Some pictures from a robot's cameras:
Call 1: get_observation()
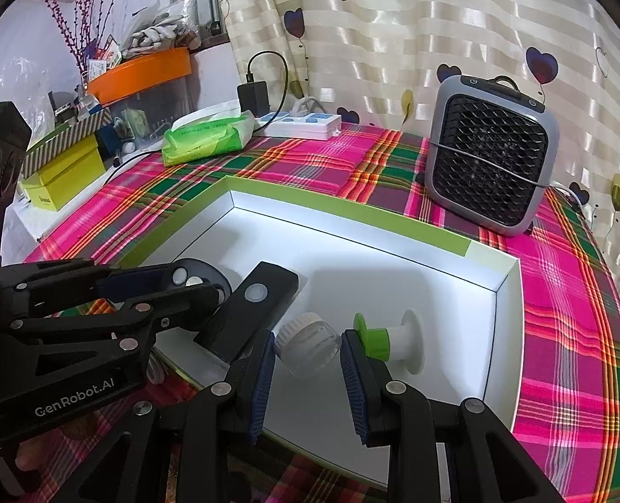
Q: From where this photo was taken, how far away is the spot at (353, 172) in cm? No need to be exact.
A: Approx. 29cm.
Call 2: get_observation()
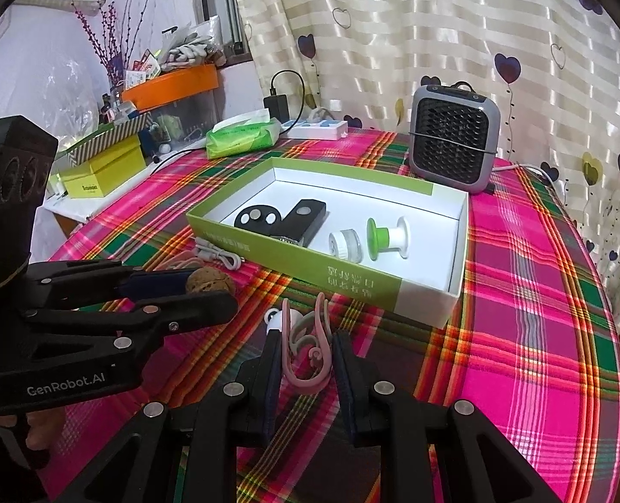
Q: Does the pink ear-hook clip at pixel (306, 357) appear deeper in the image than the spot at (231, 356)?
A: No.
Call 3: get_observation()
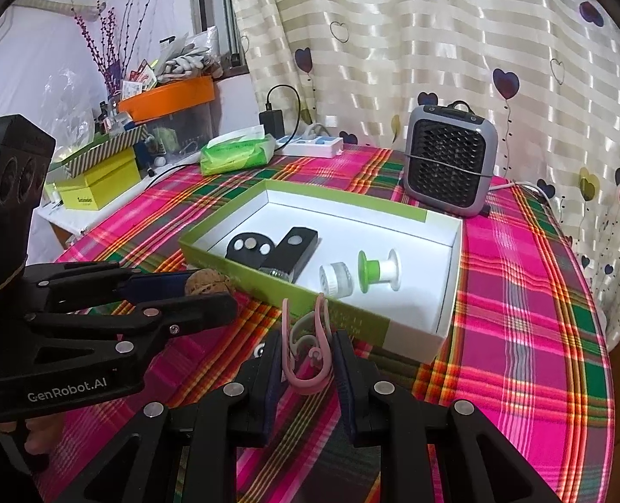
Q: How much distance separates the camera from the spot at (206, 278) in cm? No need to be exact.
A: Approx. 14cm.
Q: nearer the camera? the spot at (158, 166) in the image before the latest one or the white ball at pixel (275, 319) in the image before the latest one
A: The white ball at pixel (275, 319) in the image before the latest one.
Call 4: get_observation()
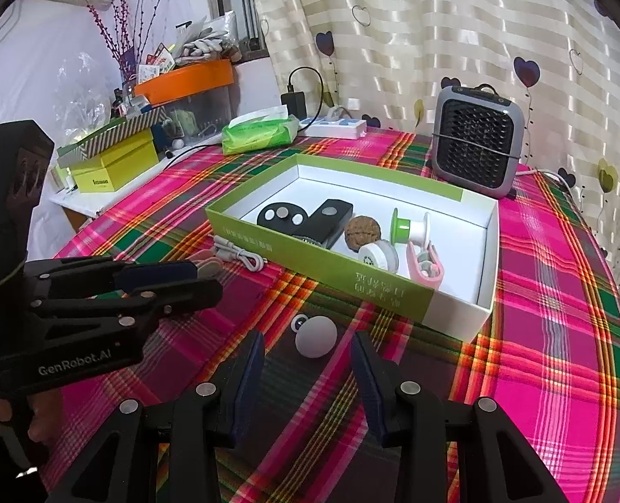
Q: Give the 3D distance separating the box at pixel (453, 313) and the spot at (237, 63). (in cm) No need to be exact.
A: Approx. 78cm.
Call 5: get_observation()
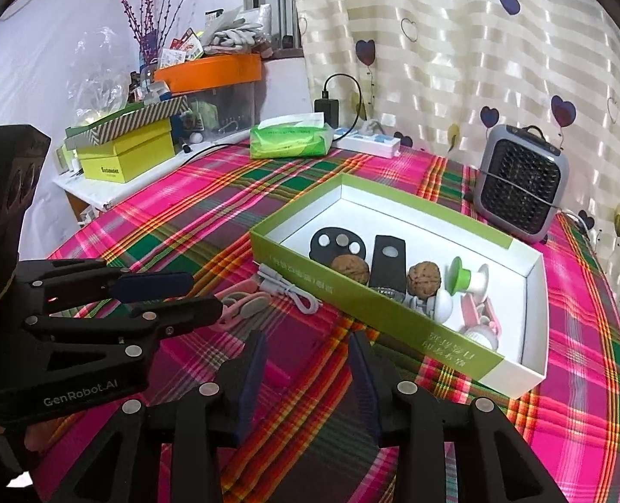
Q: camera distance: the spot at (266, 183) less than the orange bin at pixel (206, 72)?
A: Yes.
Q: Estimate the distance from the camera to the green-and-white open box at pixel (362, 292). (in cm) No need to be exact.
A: Approx. 16cm.
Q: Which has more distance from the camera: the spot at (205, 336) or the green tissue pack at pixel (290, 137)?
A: The green tissue pack at pixel (290, 137).
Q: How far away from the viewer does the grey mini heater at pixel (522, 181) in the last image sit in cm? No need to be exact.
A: Approx. 23cm.
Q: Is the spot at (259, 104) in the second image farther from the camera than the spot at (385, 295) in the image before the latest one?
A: Yes.
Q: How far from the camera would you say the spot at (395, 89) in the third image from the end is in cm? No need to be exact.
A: Approx. 46cm.
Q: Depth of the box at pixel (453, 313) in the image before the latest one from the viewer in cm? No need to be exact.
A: Approx. 14cm.
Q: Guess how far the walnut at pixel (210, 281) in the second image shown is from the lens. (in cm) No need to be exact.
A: Approx. 14cm.
